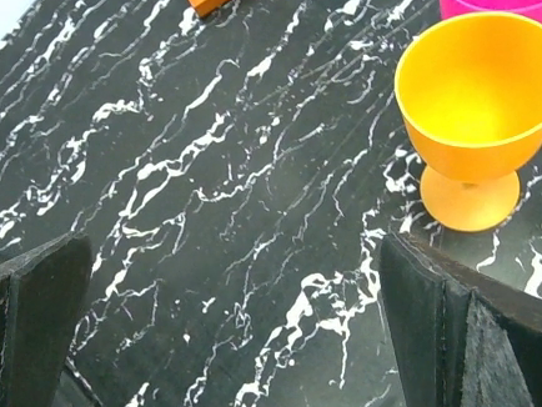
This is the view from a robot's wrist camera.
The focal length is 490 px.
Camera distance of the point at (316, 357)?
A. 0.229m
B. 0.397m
B.
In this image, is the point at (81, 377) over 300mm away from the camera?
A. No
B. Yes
B.
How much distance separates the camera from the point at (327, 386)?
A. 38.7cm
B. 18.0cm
A.
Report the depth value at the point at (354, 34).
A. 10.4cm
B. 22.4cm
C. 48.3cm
C.
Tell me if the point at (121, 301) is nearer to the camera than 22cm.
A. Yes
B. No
B.
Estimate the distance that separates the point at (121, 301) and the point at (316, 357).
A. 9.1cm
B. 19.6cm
B.
